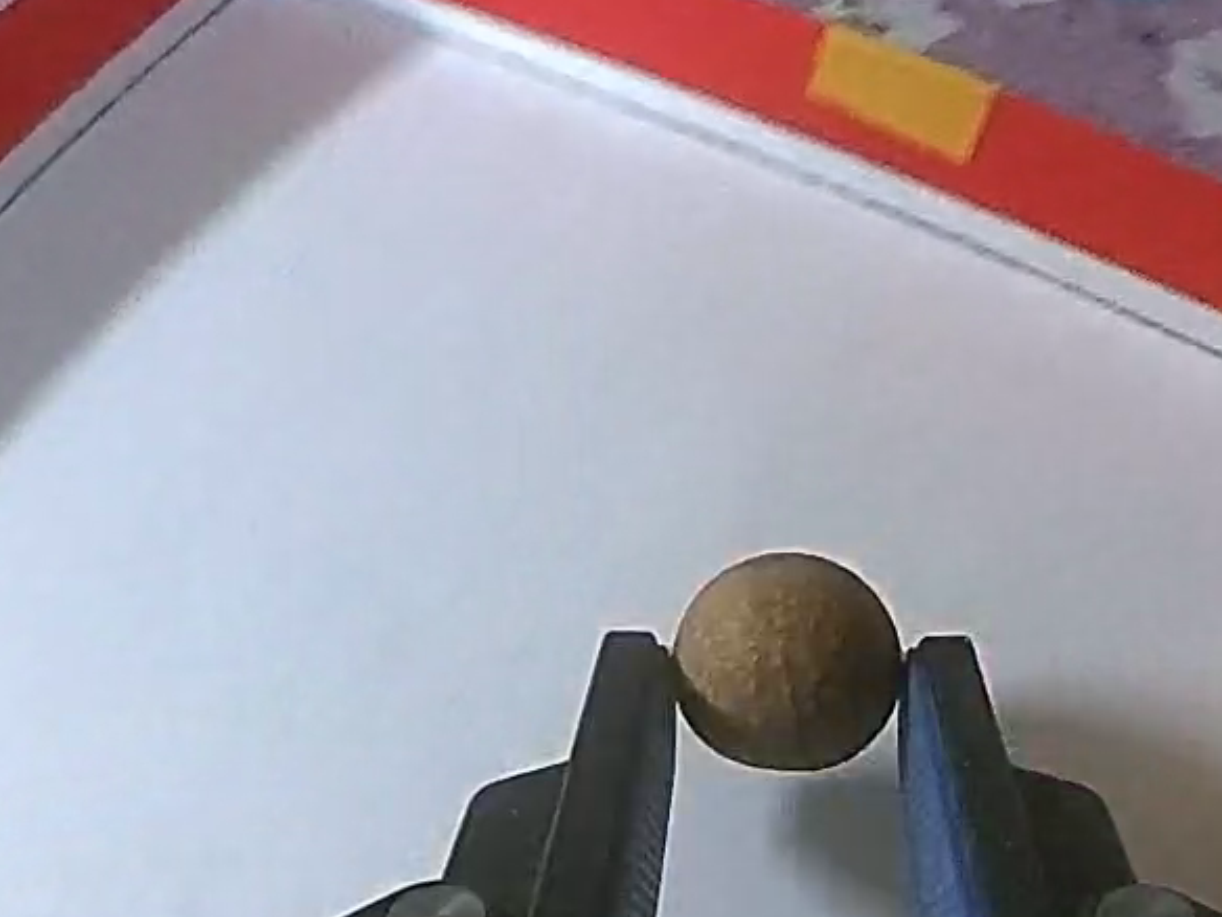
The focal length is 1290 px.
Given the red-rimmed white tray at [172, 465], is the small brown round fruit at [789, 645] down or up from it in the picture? down
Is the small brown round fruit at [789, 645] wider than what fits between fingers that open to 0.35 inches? yes
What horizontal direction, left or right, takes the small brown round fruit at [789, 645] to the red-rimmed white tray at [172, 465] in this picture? left
